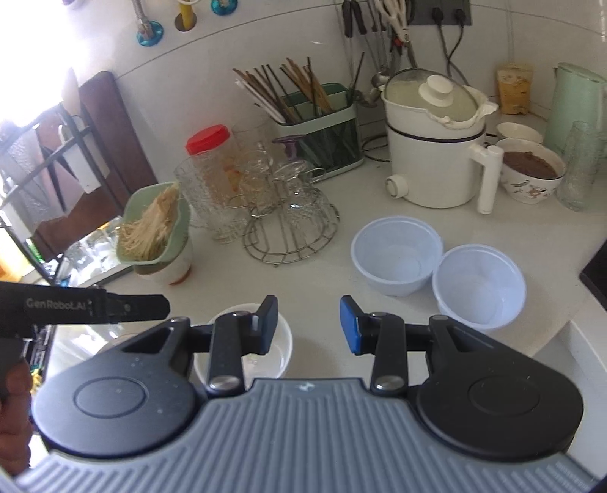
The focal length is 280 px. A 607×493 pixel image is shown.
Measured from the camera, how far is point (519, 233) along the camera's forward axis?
1.161ft

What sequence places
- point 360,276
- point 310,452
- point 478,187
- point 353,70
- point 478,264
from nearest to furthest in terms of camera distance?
1. point 310,452
2. point 478,264
3. point 360,276
4. point 478,187
5. point 353,70

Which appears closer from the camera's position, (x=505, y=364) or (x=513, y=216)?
(x=505, y=364)

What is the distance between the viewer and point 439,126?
1.097ft

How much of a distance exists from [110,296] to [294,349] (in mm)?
234

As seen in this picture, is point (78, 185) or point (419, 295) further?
point (78, 185)

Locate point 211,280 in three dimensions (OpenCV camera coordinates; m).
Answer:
(-0.160, 0.079, 0.432)

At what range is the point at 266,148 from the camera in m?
0.48

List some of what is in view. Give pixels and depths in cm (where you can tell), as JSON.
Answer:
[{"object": "green kettle", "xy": [577, 98]}, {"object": "white bowl", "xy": [283, 347]}, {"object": "plastic bowls", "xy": [397, 255], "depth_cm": 38.5}]

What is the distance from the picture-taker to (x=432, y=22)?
0.51m

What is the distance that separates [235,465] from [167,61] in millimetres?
606

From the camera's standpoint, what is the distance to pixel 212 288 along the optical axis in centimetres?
41.9

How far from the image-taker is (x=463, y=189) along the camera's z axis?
40.2 centimetres

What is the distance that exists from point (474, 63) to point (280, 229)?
2.413 feet

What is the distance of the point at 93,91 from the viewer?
36.8cm

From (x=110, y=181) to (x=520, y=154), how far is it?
0.80 meters

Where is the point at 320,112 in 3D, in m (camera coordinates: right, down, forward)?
(0.022, -0.224, 0.485)

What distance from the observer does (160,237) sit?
36.4 centimetres
